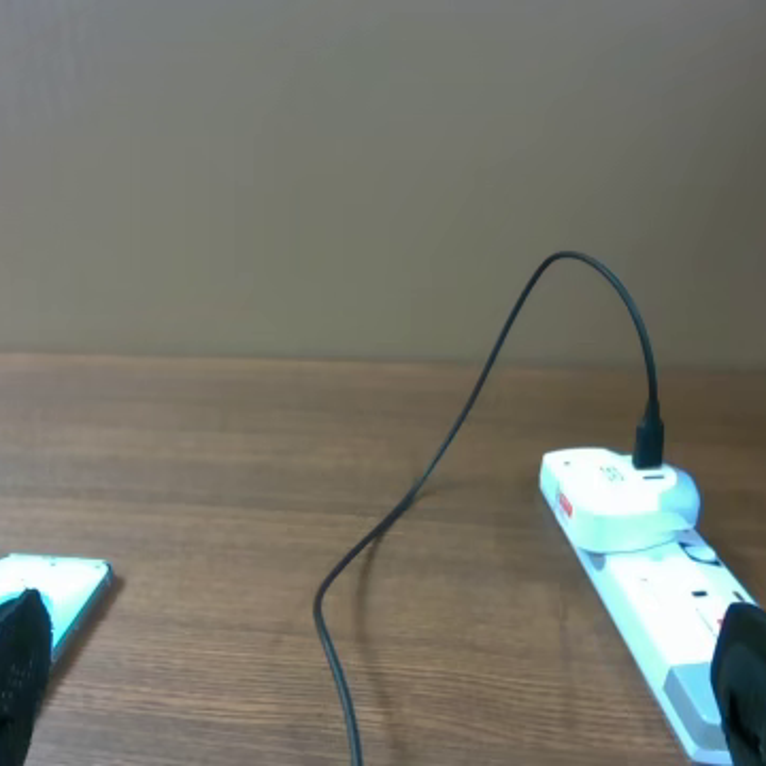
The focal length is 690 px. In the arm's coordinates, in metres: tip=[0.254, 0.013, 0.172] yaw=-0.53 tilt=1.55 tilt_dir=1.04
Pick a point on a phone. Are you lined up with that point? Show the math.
Phone: pixel (71, 581)
Spot straight below the gripper: below the image
Error right in the image ≈ -0.165 m
Error up in the image ≈ 0.210 m
Image right, in the arm's axes = (cos(yaw), sin(yaw)) = (cos(-0.53), sin(-0.53)) = (0.863, -0.506)
Image up, in the arm's axes = (-sin(yaw), cos(yaw)) = (0.506, 0.863)
Move = error right × image right + error up × image up = -0.165 × (0.863, -0.506) + 0.210 × (0.506, 0.863) = (-0.036, 0.265) m
Target = tip + move = (0.254, 0.013) + (-0.036, 0.265) = (0.218, 0.278) m
Distance to move = √((-0.036)² + 0.265²) = 0.267 m
Lined up (within 0.02 m)? 0.267 ≥ 0.02, so no
